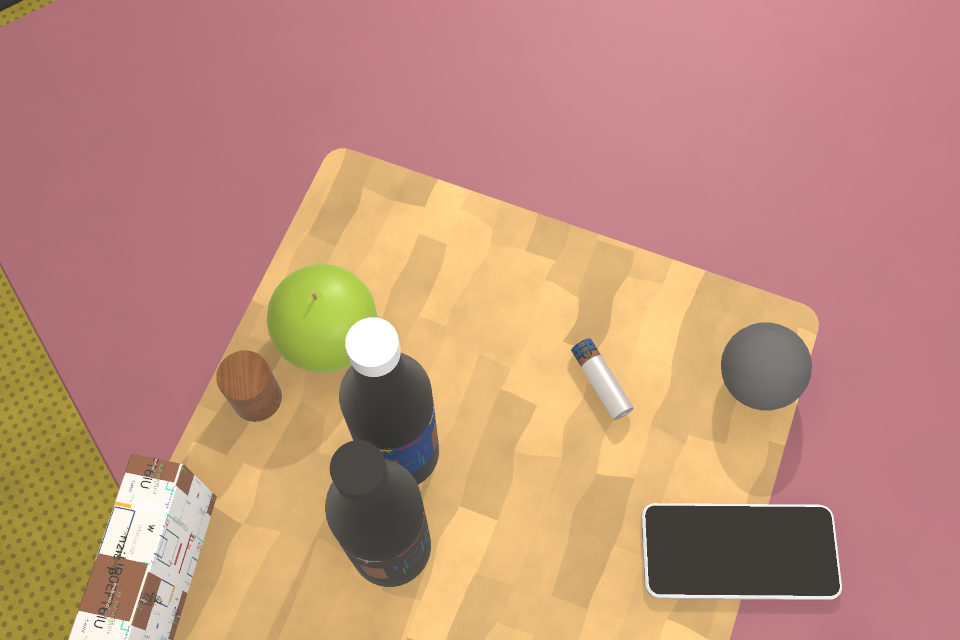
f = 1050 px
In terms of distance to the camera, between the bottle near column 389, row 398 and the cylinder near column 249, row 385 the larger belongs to the cylinder.
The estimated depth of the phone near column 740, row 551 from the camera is 30.3 inches.
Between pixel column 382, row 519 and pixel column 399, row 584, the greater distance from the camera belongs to pixel column 399, row 584.
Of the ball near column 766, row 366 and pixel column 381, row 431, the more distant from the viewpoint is the ball near column 766, row 366.
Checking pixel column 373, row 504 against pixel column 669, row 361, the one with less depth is pixel column 373, row 504.
